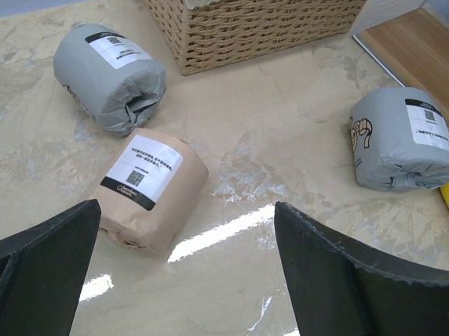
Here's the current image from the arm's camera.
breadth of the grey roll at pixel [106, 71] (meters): 0.146
